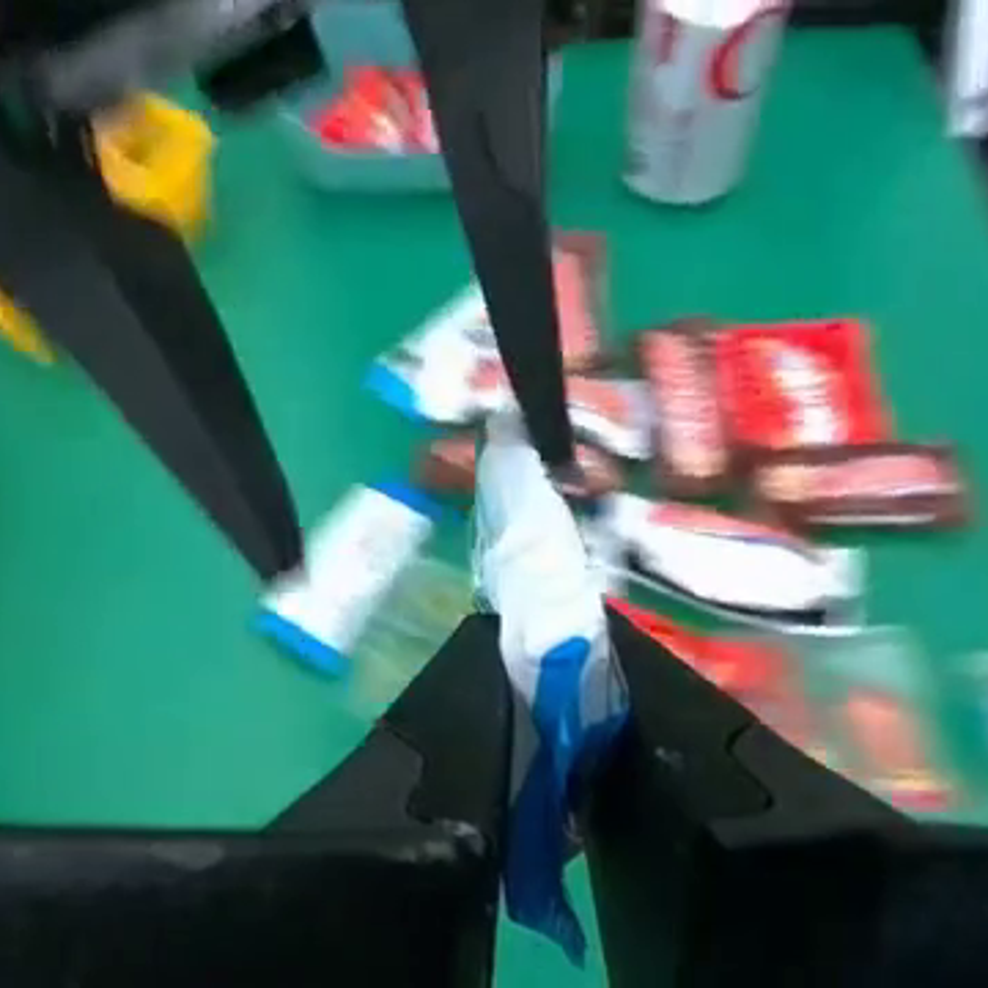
> I'd like to know the width of the red packet seen at [802, 399]. [inches] A rough figure will do. Use a full sentence.
The true width of the red packet seen at [802, 399] is 3 inches.
> How far into the scene is the red packet seen at [802, 399], counting from the camera in inches? A rough figure will do. Use a full sentence.
The distance from the camera to the red packet seen at [802, 399] comes out to 16 inches.
